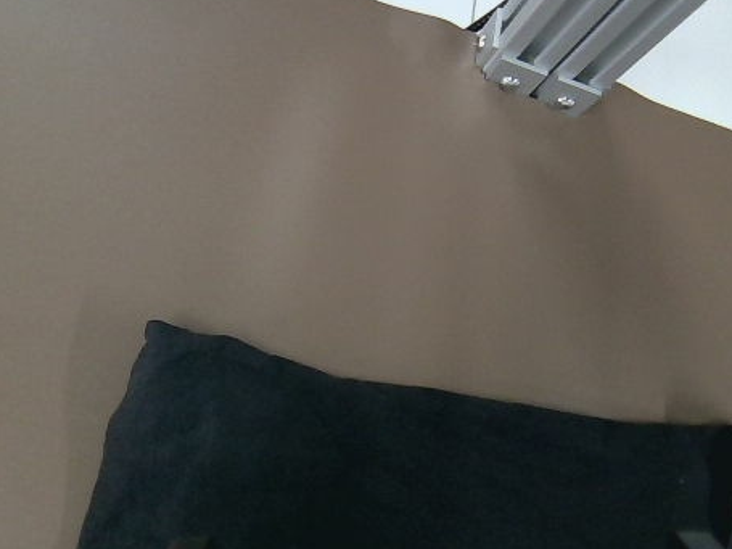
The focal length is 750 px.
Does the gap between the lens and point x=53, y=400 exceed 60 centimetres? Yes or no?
No.
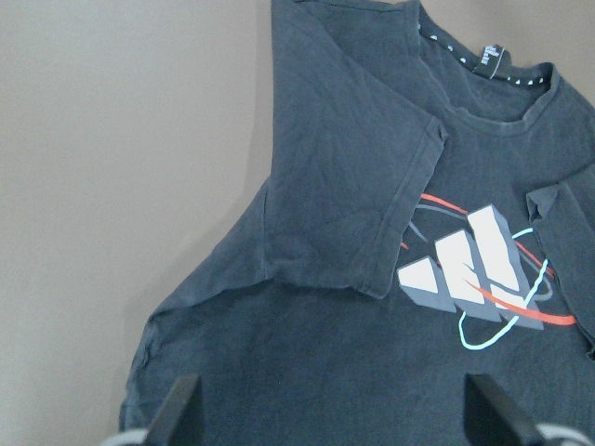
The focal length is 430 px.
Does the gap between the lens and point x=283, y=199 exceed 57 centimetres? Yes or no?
No.
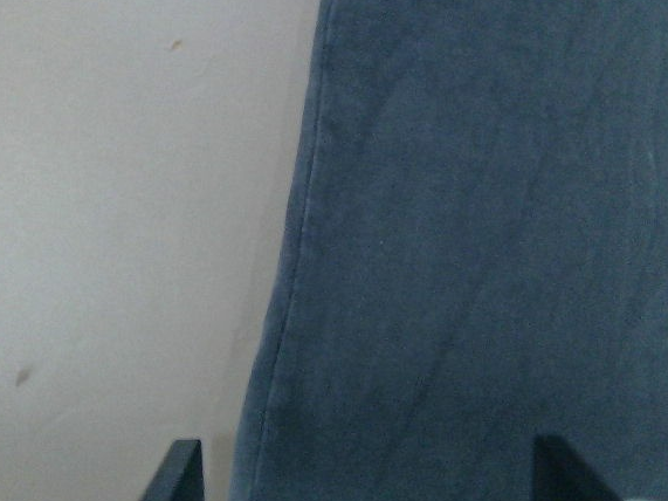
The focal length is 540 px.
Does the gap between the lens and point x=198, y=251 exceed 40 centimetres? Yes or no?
No.
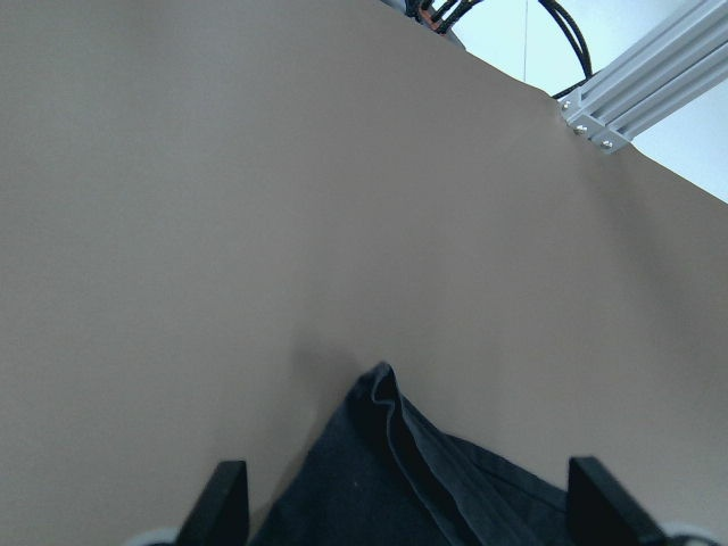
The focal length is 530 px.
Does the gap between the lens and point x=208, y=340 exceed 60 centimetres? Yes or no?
No.
